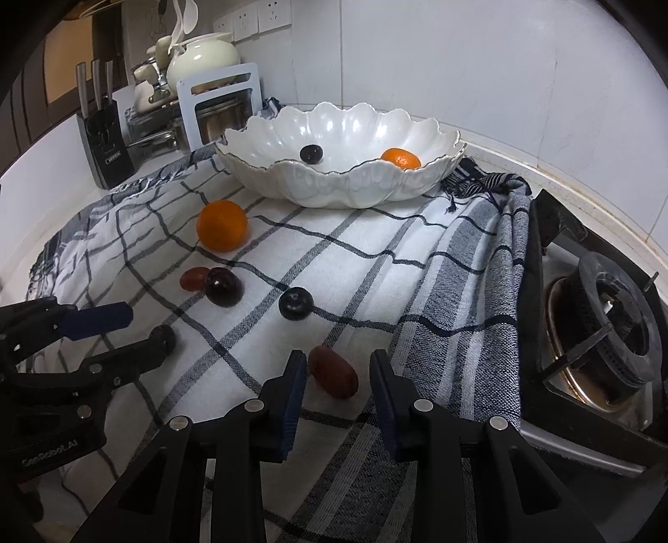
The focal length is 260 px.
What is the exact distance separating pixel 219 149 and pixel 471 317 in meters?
0.264

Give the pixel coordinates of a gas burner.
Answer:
(606, 317)

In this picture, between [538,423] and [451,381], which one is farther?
[451,381]

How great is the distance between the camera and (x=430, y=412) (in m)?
0.071

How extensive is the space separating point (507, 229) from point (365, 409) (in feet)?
0.530

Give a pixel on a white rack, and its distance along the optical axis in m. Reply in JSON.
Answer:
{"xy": [217, 89], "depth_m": 0.321}

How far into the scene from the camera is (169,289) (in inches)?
7.06

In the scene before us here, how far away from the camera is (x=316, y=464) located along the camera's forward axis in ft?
0.335

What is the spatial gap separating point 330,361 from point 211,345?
0.079 metres

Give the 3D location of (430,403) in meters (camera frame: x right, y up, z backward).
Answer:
(0.031, -0.038, -0.075)

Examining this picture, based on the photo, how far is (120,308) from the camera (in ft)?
0.418

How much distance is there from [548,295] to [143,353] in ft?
0.919

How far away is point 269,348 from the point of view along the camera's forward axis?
148mm

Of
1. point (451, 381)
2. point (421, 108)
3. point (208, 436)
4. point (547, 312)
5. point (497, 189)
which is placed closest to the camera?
point (208, 436)

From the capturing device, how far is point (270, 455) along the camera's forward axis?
61mm

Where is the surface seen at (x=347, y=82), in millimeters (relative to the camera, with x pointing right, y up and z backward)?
(15, 351, -338)

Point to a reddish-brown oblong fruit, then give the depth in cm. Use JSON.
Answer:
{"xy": [334, 371], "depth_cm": 12.6}

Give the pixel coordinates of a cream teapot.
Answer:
(205, 53)

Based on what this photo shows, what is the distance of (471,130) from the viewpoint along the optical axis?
0.292 m

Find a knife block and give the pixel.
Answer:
(105,147)

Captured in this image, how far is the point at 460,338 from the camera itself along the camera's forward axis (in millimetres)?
130

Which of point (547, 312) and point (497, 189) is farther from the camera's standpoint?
point (497, 189)
